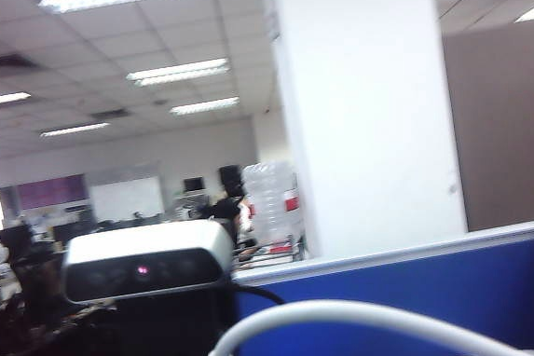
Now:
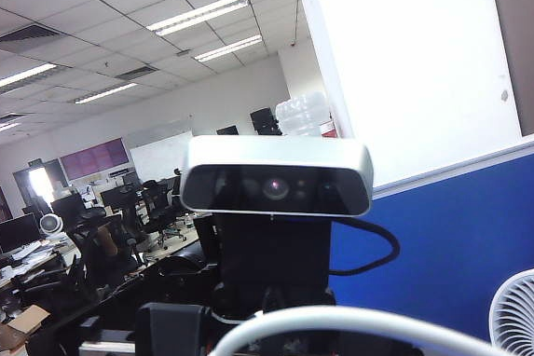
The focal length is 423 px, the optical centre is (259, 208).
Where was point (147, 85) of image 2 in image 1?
[119, 127]
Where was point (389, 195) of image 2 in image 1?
[339, 271]
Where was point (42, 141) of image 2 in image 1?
[0, 166]
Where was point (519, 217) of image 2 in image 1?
[453, 306]
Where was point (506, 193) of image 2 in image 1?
[443, 282]
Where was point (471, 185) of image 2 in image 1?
[412, 272]
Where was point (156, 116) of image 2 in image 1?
[123, 157]
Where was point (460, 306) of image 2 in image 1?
out of view
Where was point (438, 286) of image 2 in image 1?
out of view
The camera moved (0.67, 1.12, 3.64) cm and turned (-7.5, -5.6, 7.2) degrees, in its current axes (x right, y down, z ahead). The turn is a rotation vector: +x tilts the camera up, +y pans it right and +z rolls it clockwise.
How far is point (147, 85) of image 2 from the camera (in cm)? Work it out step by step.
Match in image 1: (119, 127)
Lens distortion: small
Corrected for the turn = (119, 127) rotated by (7.5, 5.6, -7.2) degrees = (147, 87)
Disparity in y = 87 - 85 = 2 px, too small to triangulate
Estimated depth ≈ 651.9 cm
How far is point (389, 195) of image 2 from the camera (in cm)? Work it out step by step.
Match in image 1: (339, 271)
Lens distortion: small
Corrected for the turn = (339, 271) rotated by (7.5, 5.6, -7.2) degrees = (386, 203)
Disparity in y = 203 - 195 = 8 px, too small to triangulate
Estimated depth ≈ 64.3 cm
